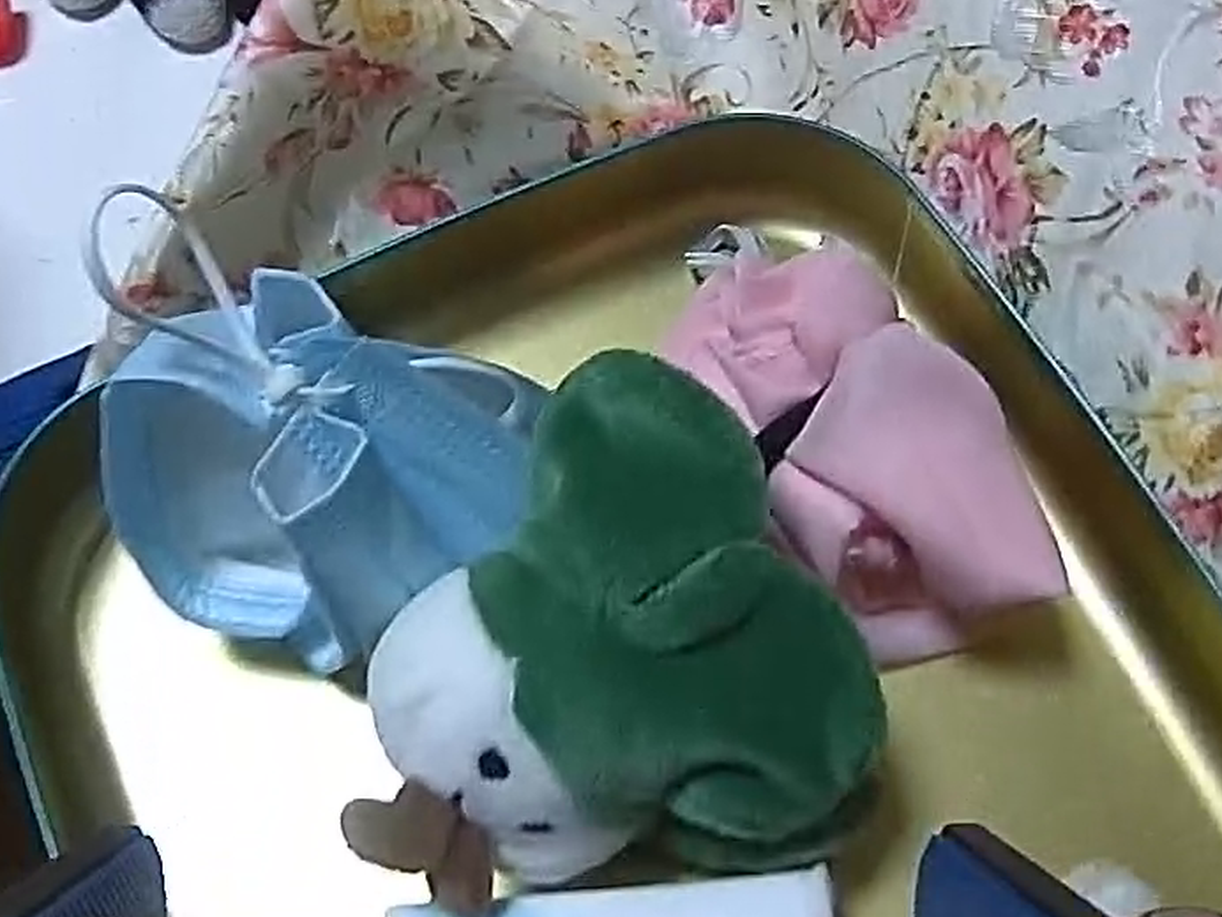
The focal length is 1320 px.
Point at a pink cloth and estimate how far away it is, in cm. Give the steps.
Location: (905, 497)
Edges: (744, 251), (990, 613)
Span in pixels = √((990 − 744)² + (613 − 251)²) = 438 px
Actual span ≈ 7.7 cm
Depth = focal length × actual span ÷ span in pixels = 1320 × 7.7 ÷ 438 = 23.2 cm
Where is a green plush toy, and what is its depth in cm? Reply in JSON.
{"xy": [629, 672], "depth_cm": 19.0}
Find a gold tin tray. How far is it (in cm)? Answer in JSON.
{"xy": [1120, 721], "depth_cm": 23.2}
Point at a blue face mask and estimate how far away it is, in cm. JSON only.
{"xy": [295, 474], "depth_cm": 21.0}
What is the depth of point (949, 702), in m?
0.238
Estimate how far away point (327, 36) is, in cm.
25.0
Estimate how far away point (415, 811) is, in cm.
19.2
